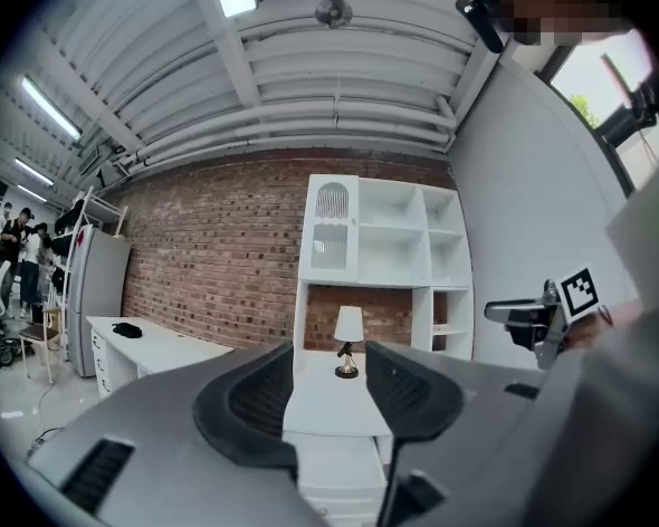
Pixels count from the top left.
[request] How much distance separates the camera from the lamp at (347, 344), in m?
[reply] 0.867 meters.
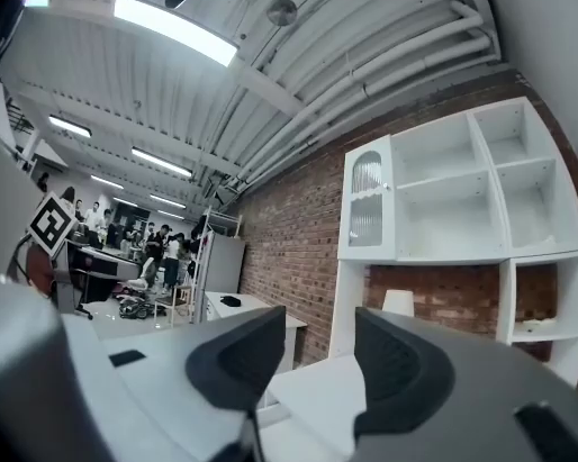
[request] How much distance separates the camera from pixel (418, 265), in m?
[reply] 0.735 meters.
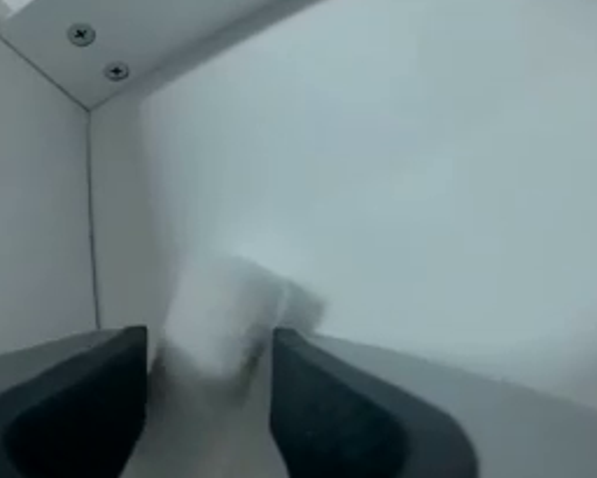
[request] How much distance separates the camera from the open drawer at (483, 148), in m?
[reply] 0.117 meters.
